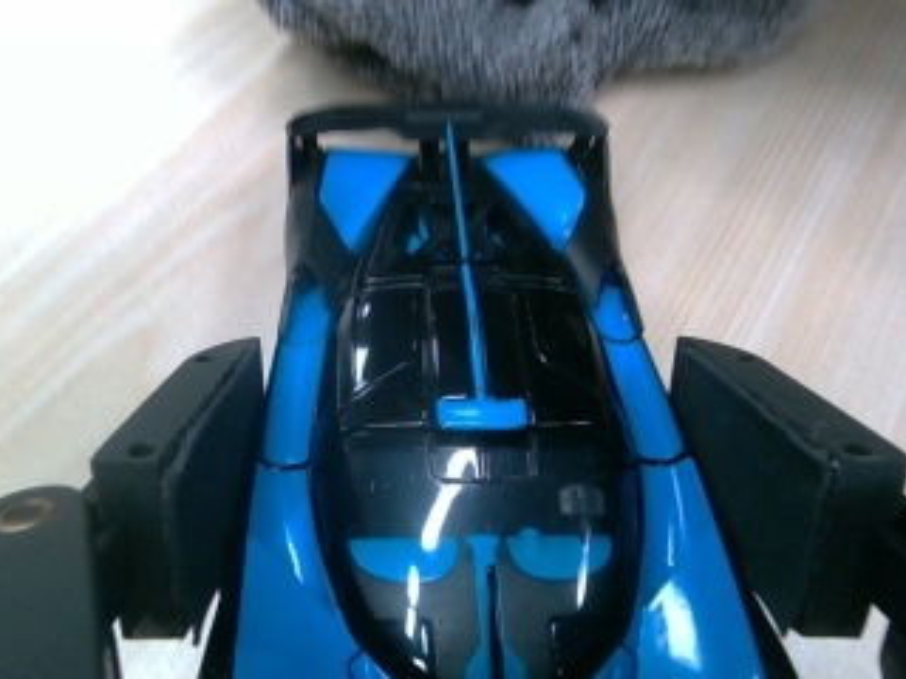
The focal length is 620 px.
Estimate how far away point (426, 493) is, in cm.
7.8
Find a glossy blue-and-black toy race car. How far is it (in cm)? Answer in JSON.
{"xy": [460, 507], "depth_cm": 7.7}
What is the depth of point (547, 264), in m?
0.098
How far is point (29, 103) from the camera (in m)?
0.170
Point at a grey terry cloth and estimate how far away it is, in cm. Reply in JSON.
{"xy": [451, 49], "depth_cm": 15.0}
